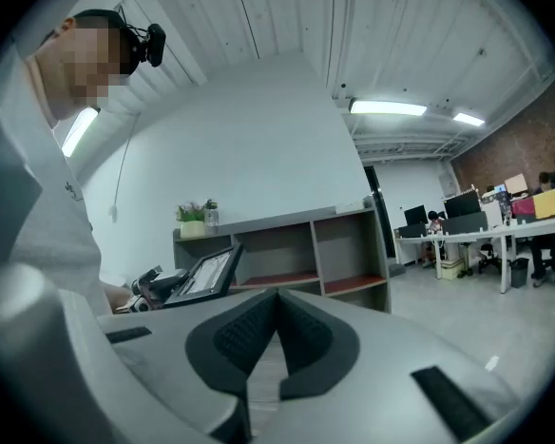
For this image, determine the depth of the shelf seen at 298,248. [centimeters] Answer in JSON. Answer: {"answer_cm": 62.0}
does the spot at 331,150 sit further than 100 cm away from the lens
Answer in JSON. Answer: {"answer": false}
Compared to the spot at 354,190, how much farther from the lens is the spot at 285,106? [centimeters] Answer in JSON. Answer: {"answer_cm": 11.6}
Can you tell how far the spot at 382,155 is from the camera? [centimeters] Answer in JSON. Answer: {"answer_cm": 276.1}
Between the spot at 331,150 and the shelf seen at 298,248, what's the distance? [centimeters] Answer in JSON. Answer: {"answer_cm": 51.8}
